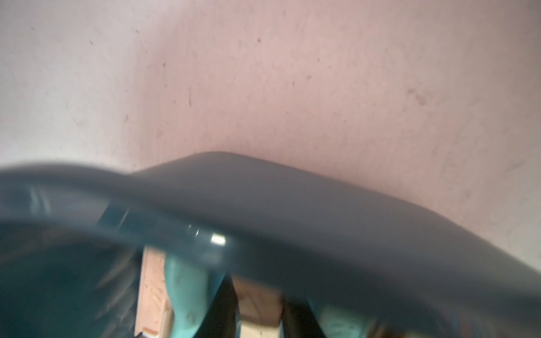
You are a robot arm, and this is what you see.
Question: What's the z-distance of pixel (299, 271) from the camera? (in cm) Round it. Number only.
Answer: 7

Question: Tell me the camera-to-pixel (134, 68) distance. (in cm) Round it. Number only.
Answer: 8

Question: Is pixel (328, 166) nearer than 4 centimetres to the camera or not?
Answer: no

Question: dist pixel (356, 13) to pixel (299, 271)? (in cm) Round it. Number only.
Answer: 9

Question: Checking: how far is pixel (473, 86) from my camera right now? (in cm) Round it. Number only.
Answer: 7

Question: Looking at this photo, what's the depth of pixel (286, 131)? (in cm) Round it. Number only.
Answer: 8

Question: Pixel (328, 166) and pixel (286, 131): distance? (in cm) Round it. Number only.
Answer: 2

